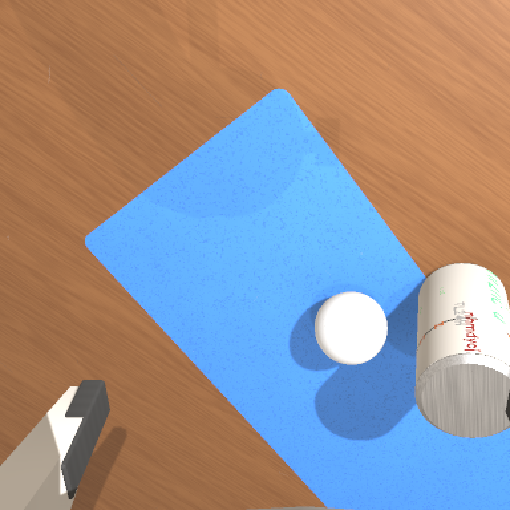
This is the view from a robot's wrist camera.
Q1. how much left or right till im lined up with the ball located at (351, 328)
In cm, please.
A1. My estimate is 3.5 cm to the right.

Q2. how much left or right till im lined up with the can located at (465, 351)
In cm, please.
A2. My estimate is 9.6 cm to the right.

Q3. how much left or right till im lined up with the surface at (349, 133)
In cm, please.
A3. My estimate is 3.2 cm to the right.

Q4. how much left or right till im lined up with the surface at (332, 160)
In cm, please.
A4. My estimate is 2.0 cm to the right.

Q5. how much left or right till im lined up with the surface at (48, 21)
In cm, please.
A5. My estimate is 18.6 cm to the left.

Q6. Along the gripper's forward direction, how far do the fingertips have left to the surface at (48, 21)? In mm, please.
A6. Still 360 mm.

